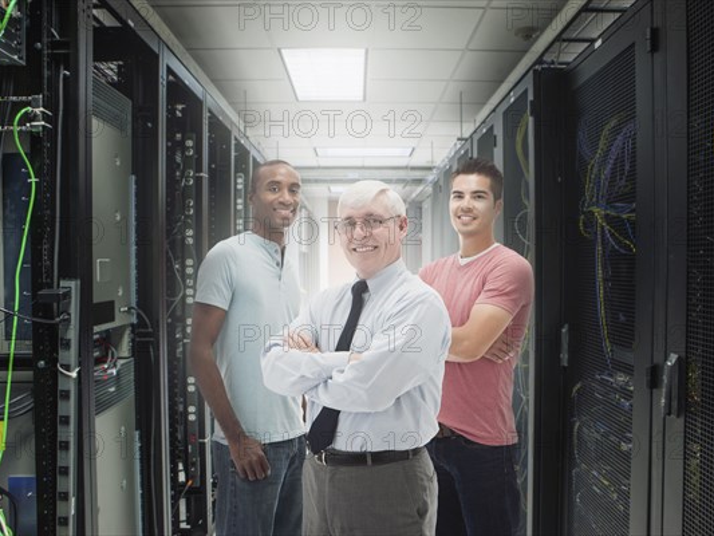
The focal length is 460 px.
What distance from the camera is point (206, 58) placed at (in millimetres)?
2280

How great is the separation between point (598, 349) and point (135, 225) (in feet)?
5.55

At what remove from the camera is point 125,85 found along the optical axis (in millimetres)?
1673

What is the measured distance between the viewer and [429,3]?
1.89m

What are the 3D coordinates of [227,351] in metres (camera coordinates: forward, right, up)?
(1.68, -0.47, -0.31)

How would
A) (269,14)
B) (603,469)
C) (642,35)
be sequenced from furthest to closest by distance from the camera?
(269,14)
(603,469)
(642,35)

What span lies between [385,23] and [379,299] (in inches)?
51.8

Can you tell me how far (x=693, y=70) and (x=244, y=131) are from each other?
6.06 feet

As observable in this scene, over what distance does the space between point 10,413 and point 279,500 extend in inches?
37.2

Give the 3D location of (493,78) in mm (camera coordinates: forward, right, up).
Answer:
(2646, 800, 1107)

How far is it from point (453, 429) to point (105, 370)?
4.03 ft

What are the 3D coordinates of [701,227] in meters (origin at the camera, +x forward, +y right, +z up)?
(1.07, 0.82, 0.10)

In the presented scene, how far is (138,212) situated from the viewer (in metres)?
1.66

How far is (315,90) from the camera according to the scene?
2.45 m

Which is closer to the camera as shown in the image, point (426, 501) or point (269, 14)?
point (426, 501)

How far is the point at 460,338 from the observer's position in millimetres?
1724

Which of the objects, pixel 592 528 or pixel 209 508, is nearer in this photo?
pixel 592 528

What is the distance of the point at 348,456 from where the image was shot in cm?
130

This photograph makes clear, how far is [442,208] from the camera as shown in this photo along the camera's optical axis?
2315mm

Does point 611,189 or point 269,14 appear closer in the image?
point 611,189

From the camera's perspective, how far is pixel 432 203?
2.11 m

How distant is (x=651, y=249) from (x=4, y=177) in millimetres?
1764

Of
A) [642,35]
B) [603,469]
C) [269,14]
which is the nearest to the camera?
[642,35]
